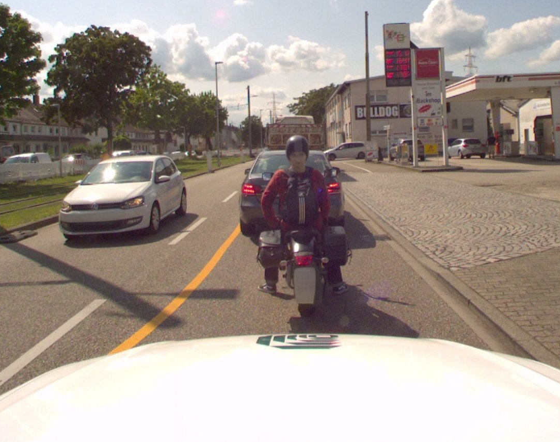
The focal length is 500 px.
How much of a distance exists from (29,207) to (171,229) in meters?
7.60

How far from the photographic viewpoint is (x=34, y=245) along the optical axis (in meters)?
9.02

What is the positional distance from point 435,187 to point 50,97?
34.9m

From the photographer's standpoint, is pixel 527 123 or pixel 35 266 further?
pixel 527 123

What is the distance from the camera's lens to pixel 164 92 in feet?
182

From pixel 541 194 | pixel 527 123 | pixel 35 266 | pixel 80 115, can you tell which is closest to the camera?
pixel 35 266

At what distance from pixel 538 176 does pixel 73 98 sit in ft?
116

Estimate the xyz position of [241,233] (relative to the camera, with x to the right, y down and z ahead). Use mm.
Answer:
(-668, 180, 8959)

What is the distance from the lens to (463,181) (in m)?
16.7

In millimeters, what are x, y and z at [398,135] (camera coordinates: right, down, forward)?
(11810, -8450, 48642)

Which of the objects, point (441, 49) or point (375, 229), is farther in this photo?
point (441, 49)

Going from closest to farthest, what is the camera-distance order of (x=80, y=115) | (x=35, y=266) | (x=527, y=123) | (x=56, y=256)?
(x=35, y=266) → (x=56, y=256) → (x=80, y=115) → (x=527, y=123)

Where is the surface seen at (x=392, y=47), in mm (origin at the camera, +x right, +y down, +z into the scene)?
(5725, -8708, 24293)

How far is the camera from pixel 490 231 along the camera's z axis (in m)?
8.07

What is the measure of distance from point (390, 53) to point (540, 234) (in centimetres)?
1916

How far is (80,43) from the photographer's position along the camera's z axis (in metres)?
38.4

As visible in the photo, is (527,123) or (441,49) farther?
(527,123)

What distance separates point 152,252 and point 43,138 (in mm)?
66229

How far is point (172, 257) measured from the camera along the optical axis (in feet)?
23.8

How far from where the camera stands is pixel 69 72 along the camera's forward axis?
130 ft

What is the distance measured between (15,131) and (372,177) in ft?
175

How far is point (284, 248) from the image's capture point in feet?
15.5

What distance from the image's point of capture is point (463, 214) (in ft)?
32.7
